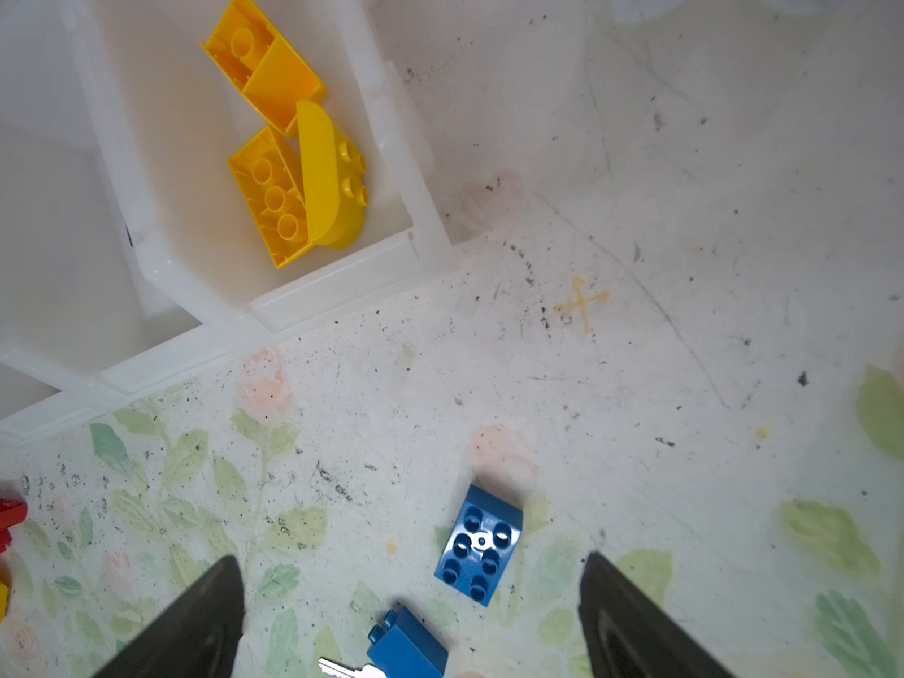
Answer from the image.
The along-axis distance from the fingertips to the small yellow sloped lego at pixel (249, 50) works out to 16.4 cm.
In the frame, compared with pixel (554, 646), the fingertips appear higher.
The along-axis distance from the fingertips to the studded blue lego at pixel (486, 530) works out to 7.6 cm.
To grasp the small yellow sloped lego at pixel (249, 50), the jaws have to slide left.
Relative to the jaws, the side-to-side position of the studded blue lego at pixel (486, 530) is 3.8 cm right.
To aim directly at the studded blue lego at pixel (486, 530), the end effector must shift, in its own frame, down.
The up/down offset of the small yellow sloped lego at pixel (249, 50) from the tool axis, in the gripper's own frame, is 12.9 cm up.
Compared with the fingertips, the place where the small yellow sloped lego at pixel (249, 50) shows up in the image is higher.
